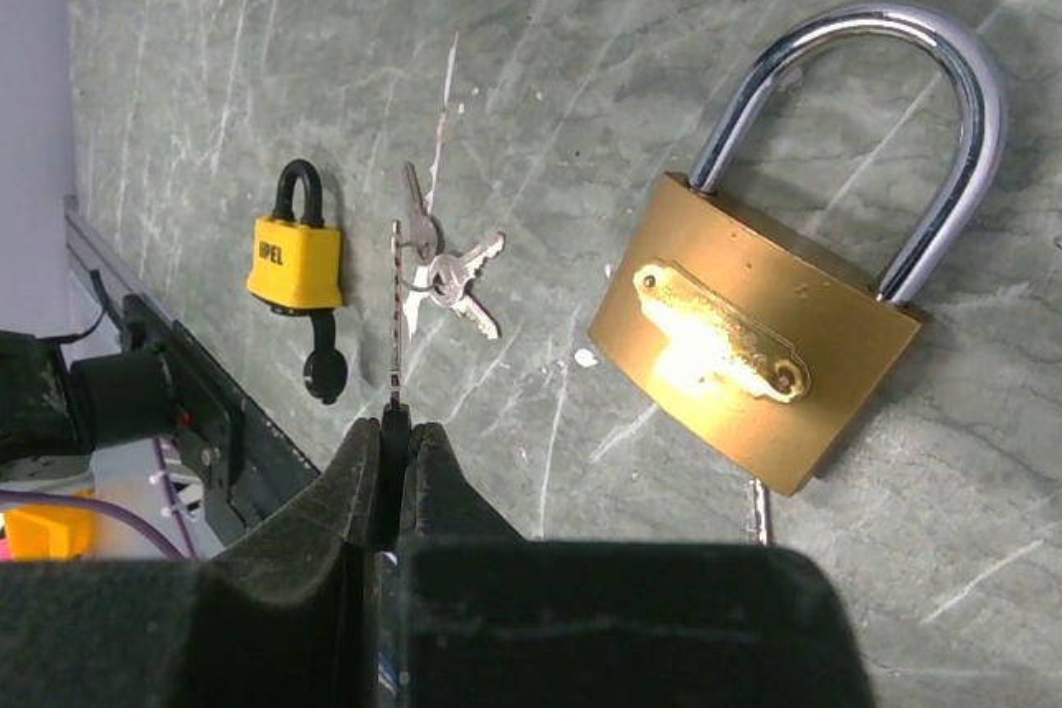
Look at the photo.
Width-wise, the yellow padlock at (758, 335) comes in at 2.2 in.
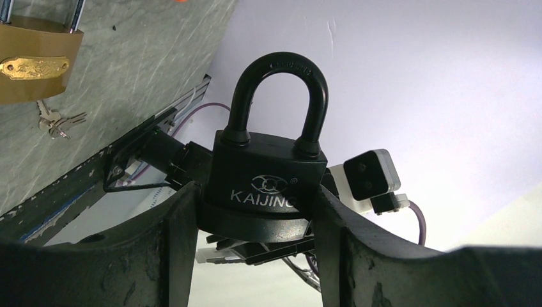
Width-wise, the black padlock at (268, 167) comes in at 2.0 in.
